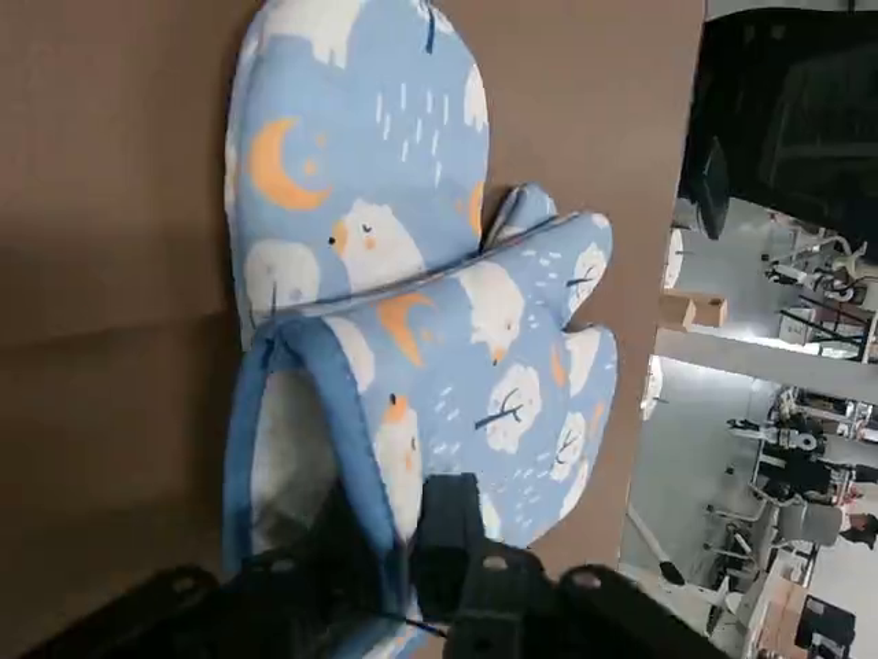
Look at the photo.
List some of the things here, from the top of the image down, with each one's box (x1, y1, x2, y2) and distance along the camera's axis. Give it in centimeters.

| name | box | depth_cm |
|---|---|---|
| cardboard box | [661, 288, 728, 327] | 199.8 |
| gray chair | [704, 485, 844, 570] | 458.2 |
| cardboard box | [759, 579, 808, 659] | 196.7 |

